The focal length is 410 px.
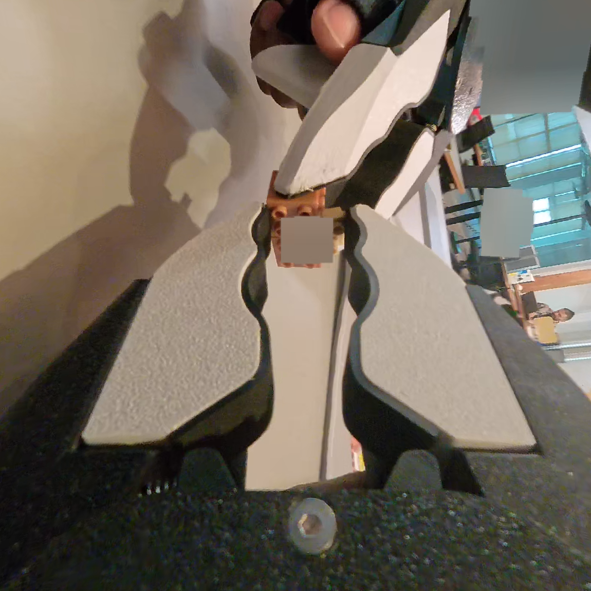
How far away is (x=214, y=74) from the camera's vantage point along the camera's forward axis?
0.674 ft

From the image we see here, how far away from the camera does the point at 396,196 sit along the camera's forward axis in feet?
0.584

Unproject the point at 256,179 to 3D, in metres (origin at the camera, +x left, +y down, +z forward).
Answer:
(0.021, -0.067, 0.226)

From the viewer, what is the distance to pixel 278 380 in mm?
218

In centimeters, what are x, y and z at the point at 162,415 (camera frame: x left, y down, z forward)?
(2.1, 1.8, 7.0)

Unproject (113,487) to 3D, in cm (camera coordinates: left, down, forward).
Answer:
(2.4, 2.5, 6.2)

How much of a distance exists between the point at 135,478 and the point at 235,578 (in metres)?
0.021

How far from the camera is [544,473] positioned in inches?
2.44

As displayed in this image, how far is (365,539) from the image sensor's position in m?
0.053

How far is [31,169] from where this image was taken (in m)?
0.122

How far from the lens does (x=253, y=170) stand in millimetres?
224

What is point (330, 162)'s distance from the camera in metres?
0.123

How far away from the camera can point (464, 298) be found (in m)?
0.090
